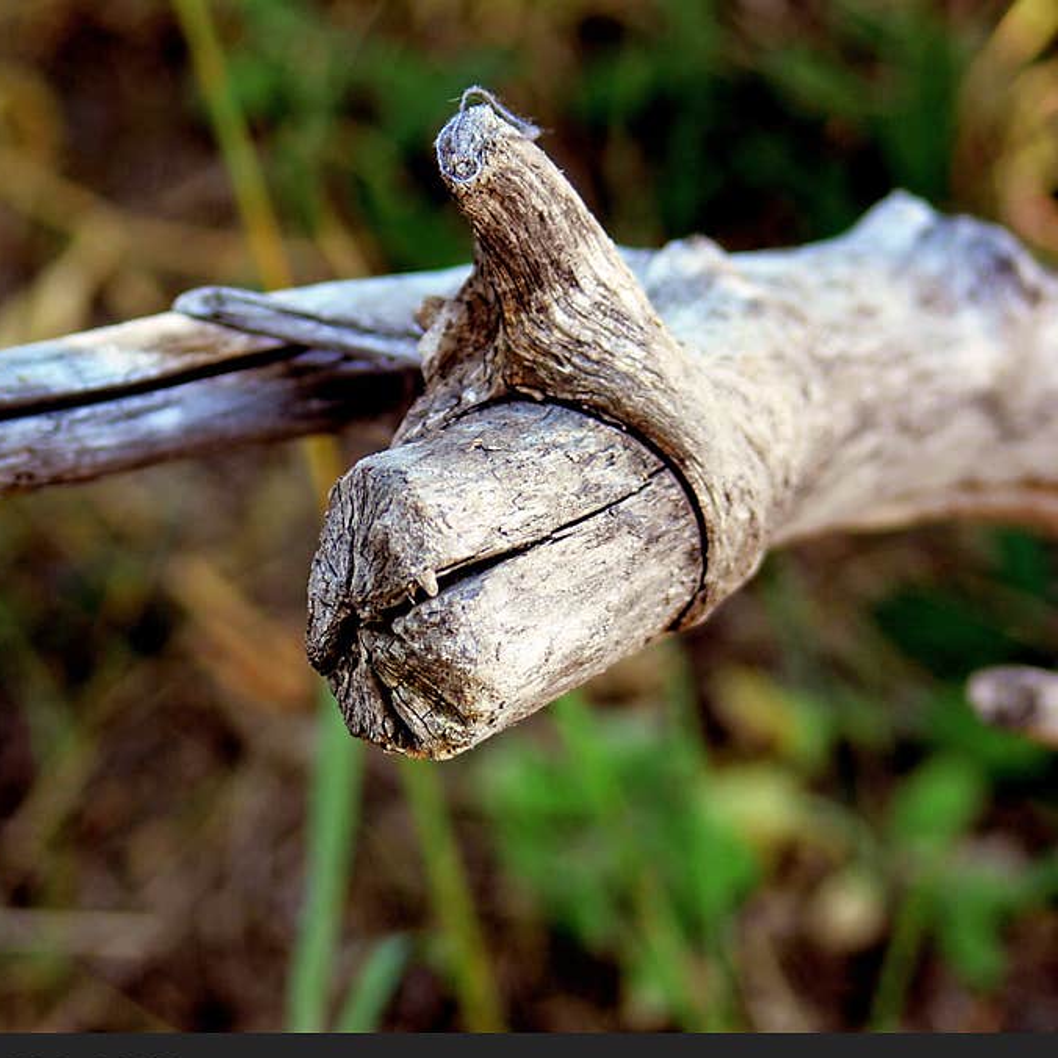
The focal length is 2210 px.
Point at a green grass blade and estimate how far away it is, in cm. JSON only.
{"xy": [451, 899], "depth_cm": 36.7}
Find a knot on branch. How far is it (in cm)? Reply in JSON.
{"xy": [589, 337], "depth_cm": 26.3}
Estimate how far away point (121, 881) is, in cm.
48.4
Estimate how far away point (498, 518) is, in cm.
25.3
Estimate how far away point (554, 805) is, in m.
0.454
